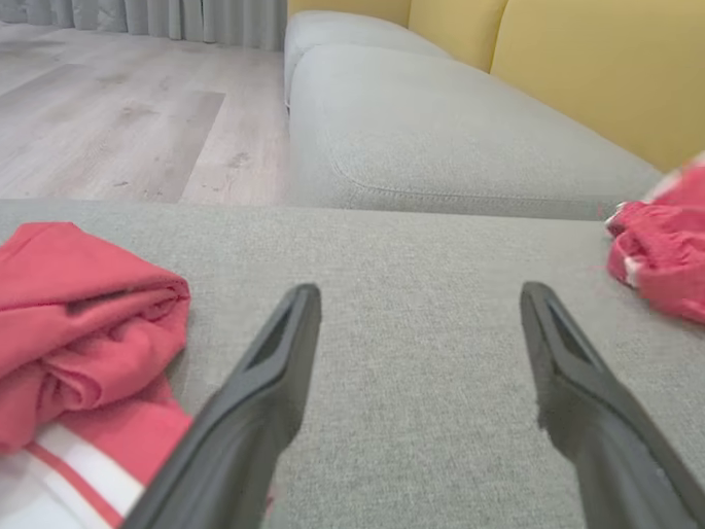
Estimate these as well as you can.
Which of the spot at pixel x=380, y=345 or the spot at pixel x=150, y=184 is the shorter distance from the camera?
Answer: The spot at pixel x=380, y=345
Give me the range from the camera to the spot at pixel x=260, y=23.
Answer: Approx. 3.36 metres
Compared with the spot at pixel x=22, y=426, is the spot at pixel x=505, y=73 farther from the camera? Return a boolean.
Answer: True
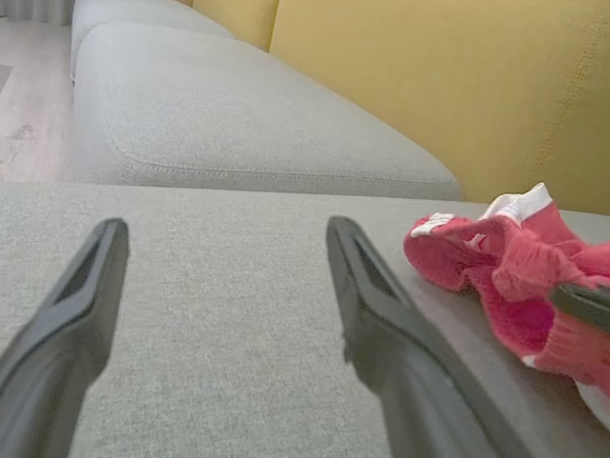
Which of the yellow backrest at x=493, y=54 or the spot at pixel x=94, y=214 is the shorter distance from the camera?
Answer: The spot at pixel x=94, y=214
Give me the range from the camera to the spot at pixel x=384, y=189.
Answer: Approx. 0.74 metres
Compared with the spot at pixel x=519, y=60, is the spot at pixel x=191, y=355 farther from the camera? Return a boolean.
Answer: False
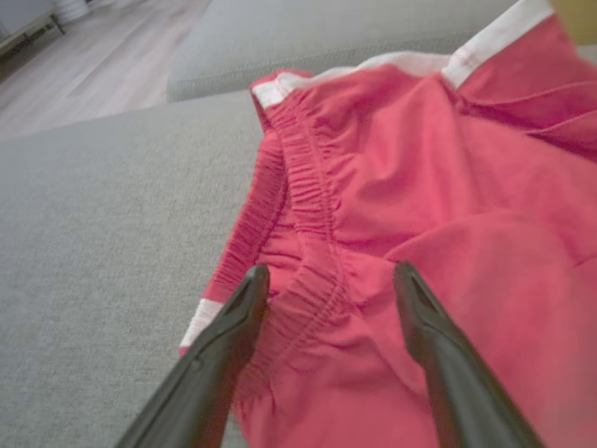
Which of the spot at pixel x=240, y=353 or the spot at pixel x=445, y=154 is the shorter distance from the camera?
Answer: The spot at pixel x=240, y=353
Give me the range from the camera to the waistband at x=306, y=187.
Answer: Approx. 0.14 metres
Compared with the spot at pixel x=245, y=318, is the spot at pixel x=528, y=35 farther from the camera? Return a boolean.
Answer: True
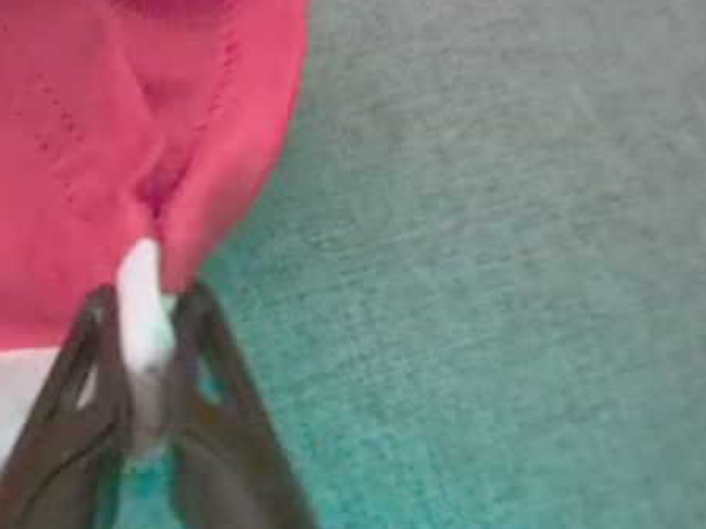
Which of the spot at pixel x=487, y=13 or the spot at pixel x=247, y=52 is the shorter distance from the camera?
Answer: The spot at pixel x=247, y=52
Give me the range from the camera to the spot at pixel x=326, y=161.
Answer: Approx. 0.12 metres
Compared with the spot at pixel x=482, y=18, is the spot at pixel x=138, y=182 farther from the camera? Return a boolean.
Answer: False
